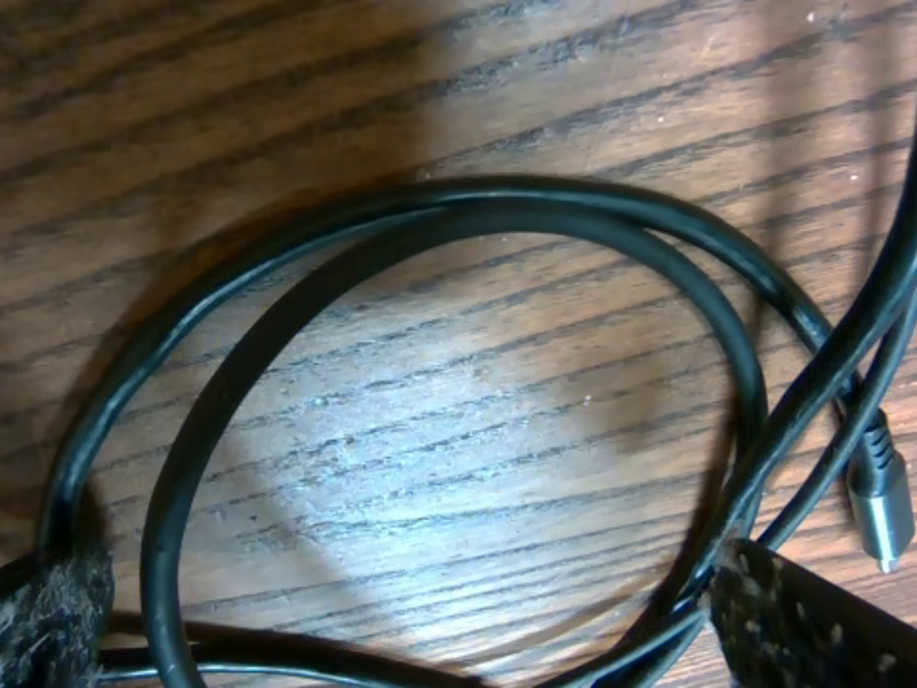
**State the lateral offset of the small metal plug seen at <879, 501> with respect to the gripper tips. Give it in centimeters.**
8.8 cm to the right.

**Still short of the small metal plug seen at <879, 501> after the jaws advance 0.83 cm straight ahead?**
Yes.

